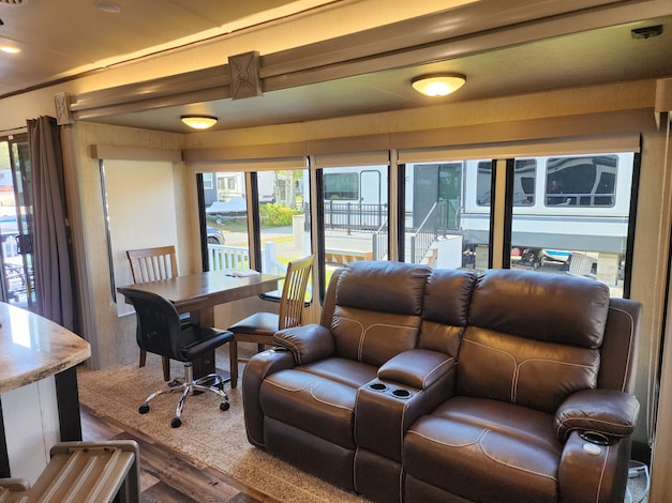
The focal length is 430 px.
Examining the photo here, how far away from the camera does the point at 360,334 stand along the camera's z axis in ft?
9.52

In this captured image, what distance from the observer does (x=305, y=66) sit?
242 centimetres

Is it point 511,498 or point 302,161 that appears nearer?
point 511,498

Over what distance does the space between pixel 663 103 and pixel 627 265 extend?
1414mm

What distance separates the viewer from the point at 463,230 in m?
3.40

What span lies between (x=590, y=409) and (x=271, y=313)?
9.93ft

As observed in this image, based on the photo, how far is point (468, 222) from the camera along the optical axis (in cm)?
336

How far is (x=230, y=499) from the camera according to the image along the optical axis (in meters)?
2.27

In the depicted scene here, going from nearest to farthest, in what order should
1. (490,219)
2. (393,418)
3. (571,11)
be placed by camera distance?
(571,11) → (393,418) → (490,219)

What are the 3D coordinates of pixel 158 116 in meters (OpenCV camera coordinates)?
(-1.47, -1.12, 3.53)

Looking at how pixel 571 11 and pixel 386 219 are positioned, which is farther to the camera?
pixel 386 219

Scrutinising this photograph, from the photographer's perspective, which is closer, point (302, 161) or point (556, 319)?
point (556, 319)

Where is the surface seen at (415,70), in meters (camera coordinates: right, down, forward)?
(0.41, -0.95, 2.24)

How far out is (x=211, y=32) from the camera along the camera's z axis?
2.84 meters

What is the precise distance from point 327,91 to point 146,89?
138 cm

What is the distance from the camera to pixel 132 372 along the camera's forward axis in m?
3.91

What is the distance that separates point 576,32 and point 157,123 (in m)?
3.44

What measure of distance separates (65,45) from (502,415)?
3.67m

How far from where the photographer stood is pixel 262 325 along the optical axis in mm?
3563

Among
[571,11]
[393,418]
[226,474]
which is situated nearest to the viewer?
[571,11]

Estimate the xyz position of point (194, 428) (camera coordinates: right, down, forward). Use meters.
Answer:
(-0.99, 1.24, 2.96)

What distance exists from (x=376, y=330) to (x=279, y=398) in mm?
790

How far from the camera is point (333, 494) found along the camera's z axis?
2.30 metres
